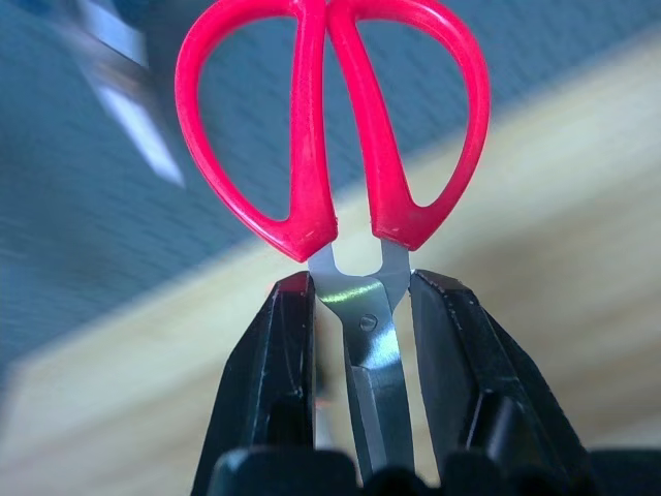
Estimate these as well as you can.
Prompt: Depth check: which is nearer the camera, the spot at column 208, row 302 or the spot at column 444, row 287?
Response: spot at column 444, row 287

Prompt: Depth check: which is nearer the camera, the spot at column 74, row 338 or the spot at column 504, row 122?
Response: spot at column 504, row 122

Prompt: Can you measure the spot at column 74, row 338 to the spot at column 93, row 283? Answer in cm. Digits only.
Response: 8.8

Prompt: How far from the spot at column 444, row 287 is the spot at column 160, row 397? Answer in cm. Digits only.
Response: 30.0

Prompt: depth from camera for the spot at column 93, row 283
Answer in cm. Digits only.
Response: 36.5

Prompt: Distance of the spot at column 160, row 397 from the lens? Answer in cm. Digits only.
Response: 31.9

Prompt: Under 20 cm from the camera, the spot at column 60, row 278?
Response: No

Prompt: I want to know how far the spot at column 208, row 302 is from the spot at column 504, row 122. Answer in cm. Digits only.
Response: 28.9

